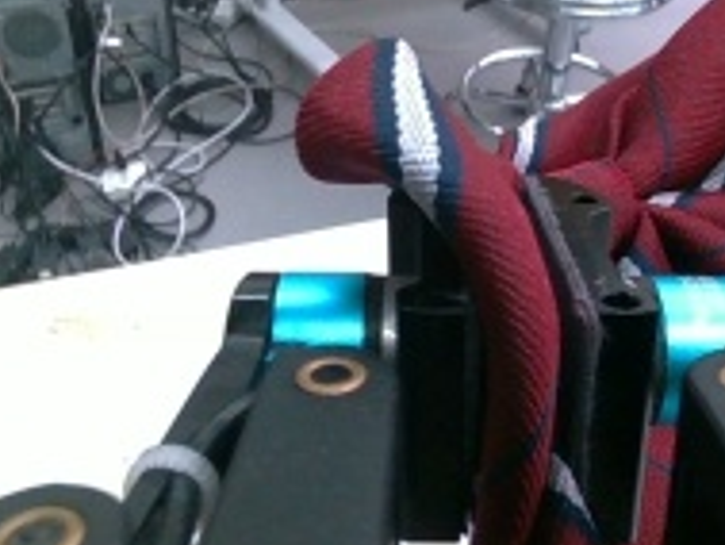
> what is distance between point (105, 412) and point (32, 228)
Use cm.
about 108.4 centimetres
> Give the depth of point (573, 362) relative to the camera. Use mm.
about 79 millimetres
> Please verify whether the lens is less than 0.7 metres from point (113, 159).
no
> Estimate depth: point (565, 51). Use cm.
about 131.3 centimetres
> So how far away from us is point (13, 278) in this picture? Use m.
about 1.229 metres
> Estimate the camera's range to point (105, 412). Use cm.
about 31.2 centimetres
